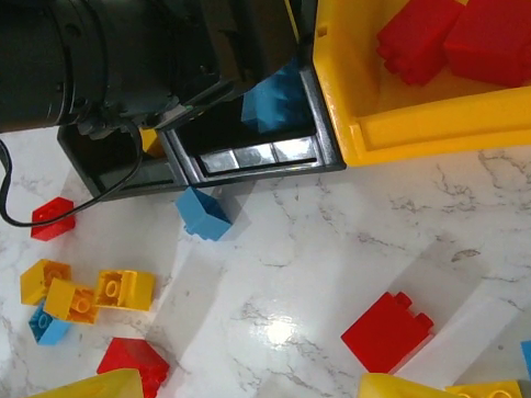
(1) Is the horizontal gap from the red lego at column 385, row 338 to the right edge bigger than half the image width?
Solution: no
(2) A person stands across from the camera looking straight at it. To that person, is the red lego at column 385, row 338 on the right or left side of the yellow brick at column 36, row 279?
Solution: left
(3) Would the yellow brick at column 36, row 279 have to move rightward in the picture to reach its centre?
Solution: yes
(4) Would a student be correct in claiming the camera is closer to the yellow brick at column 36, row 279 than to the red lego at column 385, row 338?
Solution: no
